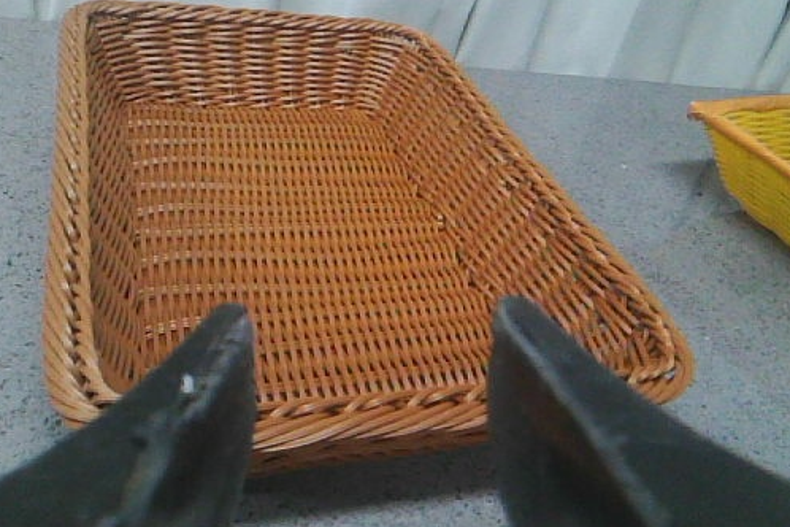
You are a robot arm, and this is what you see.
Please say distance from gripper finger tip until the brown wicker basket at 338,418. 13.7 centimetres
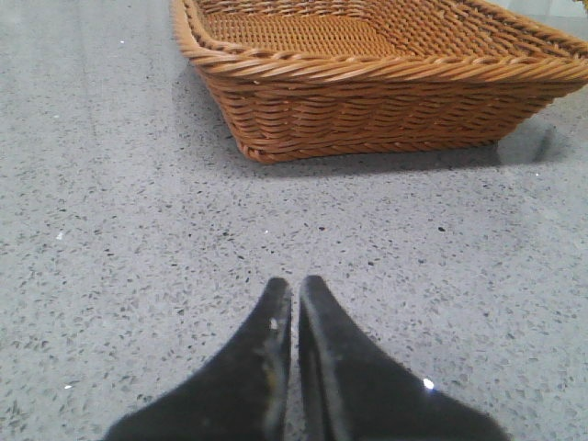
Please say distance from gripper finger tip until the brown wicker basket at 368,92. 13.3 centimetres
